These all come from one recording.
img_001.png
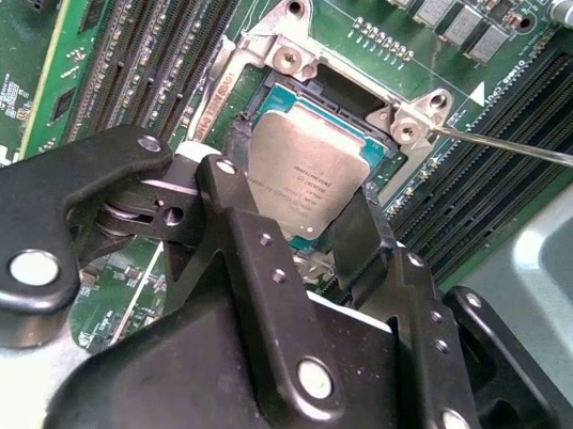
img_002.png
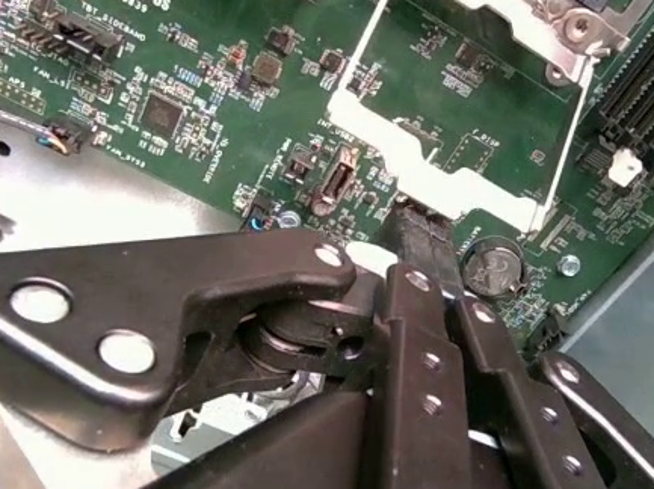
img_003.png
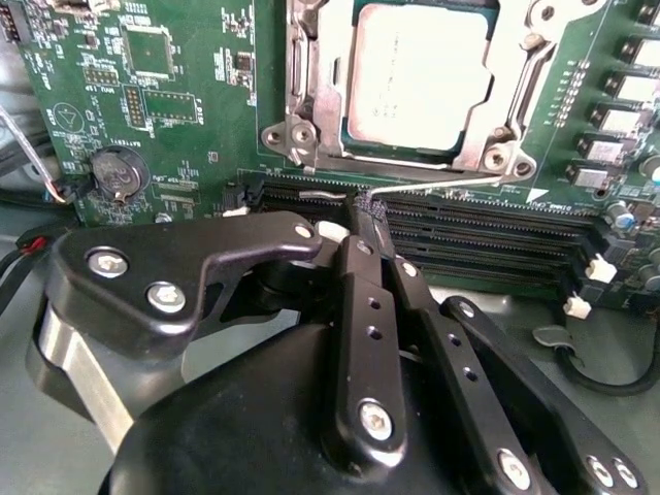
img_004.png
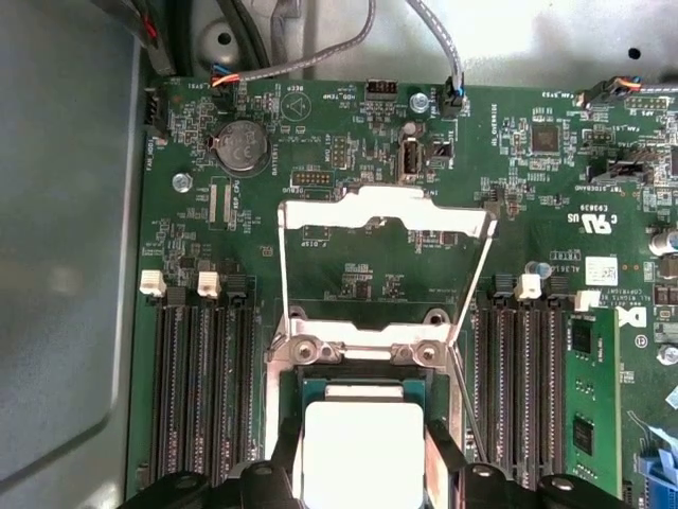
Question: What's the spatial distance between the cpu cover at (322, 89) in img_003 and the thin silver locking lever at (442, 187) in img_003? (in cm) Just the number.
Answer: 6.0

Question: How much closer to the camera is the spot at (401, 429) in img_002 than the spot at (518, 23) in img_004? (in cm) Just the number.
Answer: 11.5

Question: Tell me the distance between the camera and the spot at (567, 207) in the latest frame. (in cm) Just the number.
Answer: 16.9

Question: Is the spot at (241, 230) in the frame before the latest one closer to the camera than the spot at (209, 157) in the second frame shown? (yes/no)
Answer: yes

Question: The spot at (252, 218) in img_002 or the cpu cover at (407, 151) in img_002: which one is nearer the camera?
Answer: cpu cover at (407, 151) in img_002

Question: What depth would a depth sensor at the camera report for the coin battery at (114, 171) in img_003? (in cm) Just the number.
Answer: 16.8

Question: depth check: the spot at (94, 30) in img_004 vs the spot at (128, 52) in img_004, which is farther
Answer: spot at (128, 52) in img_004

